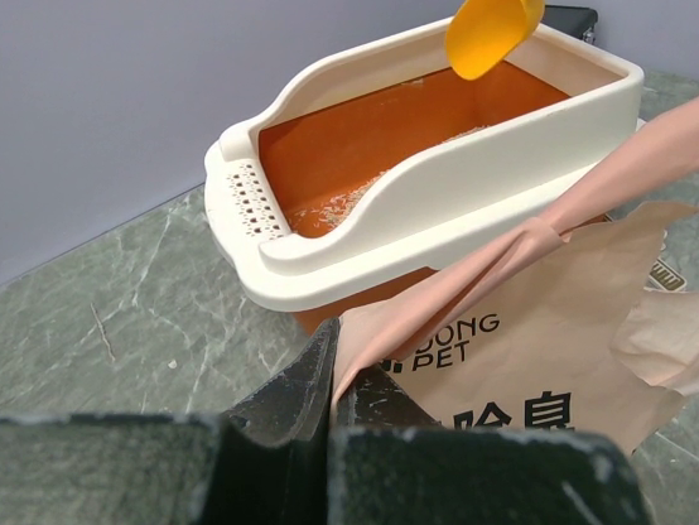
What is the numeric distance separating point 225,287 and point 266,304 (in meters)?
0.19

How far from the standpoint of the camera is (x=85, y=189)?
64.2cm

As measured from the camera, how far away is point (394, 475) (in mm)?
31

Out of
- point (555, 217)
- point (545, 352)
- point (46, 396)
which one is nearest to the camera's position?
point (555, 217)

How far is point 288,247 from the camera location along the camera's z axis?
372mm

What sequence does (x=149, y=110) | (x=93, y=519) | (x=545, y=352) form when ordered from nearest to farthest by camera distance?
1. (x=93, y=519)
2. (x=545, y=352)
3. (x=149, y=110)

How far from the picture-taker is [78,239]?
2.181ft

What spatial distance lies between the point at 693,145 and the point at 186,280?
1.728 feet

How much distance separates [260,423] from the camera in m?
0.08

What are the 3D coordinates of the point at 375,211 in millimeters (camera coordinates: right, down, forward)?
(19, -37, 361)

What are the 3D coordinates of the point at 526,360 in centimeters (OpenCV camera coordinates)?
(6.1, 3.3, 16.6)

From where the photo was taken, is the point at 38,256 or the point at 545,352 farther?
the point at 38,256

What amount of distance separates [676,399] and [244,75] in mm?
651

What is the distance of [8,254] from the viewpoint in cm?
62.7

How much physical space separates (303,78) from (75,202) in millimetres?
349

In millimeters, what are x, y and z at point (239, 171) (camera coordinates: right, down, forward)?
(-110, -91, 498)

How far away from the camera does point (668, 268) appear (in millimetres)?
447

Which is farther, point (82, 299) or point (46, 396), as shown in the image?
point (82, 299)

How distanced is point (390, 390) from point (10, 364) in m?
0.56

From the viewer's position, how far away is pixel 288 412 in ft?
0.27

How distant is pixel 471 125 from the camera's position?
63.2 cm

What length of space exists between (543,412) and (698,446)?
0.25 metres
